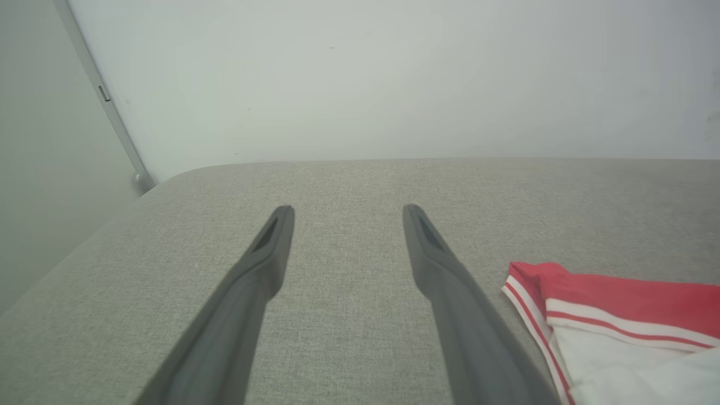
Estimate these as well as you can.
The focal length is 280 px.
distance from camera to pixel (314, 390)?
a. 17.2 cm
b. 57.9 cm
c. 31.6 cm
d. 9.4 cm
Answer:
a
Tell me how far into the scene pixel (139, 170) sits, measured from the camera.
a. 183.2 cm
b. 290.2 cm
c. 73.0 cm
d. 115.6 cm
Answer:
c
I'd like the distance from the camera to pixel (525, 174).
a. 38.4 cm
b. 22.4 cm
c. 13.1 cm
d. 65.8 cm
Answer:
a
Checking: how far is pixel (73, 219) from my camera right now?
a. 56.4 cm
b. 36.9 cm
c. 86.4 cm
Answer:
a
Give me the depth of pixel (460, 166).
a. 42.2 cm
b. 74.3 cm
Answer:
a
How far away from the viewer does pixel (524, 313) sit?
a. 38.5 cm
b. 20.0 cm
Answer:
b
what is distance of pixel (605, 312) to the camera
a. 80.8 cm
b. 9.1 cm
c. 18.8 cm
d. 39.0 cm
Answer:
c
